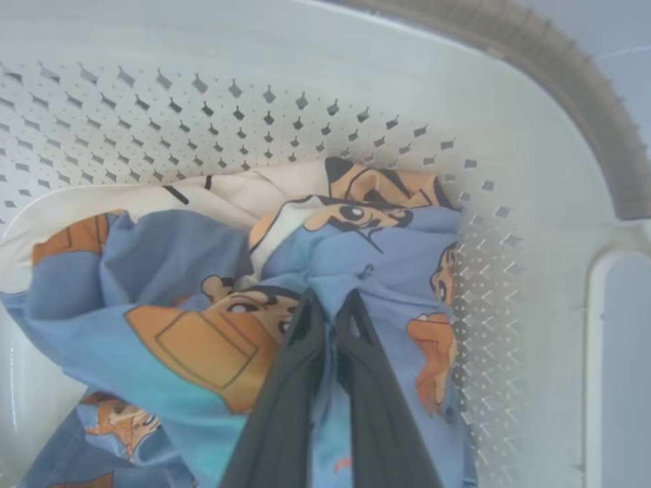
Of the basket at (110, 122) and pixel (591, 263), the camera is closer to pixel (591, 263).
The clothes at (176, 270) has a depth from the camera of 11 cm.
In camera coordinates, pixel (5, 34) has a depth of 9 cm.
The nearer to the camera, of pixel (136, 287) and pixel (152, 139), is pixel (136, 287).
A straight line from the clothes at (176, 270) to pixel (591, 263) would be 13 cm long.
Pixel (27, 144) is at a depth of 13 cm.
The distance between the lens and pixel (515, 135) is 10 cm.
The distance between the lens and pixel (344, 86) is 11 cm.
